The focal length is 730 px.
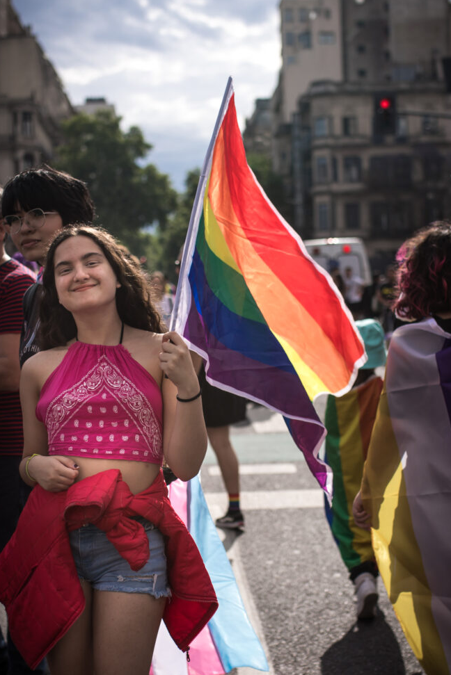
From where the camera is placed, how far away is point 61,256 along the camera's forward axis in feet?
8.19

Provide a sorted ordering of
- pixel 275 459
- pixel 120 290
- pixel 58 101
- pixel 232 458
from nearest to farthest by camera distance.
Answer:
pixel 120 290
pixel 232 458
pixel 275 459
pixel 58 101

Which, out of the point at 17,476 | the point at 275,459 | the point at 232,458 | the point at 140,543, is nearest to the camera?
the point at 140,543

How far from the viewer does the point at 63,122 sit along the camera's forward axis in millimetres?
58204

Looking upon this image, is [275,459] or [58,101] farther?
[58,101]

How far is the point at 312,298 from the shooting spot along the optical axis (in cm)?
289

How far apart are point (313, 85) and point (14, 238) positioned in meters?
57.6

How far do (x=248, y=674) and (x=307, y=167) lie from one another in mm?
58660

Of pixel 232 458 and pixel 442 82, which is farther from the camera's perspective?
pixel 442 82

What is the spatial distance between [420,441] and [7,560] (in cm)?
166

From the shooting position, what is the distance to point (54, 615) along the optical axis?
2.16 metres

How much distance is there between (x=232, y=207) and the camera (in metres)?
2.86

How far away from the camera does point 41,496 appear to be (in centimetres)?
230

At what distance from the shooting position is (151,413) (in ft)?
7.77

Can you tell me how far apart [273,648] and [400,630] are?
69 cm

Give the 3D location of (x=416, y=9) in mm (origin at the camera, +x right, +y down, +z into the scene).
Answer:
(16179, -27820, 61887)

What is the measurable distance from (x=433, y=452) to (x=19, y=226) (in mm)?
1982

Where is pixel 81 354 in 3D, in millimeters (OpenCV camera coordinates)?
(-480, 56, 2445)

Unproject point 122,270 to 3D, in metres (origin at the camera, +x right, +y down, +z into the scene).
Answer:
(-0.36, -0.24, 2.58)

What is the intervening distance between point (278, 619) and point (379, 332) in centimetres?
175

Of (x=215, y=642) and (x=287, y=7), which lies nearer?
(x=215, y=642)

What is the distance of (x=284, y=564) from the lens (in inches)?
192

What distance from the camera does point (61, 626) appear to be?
2.15m
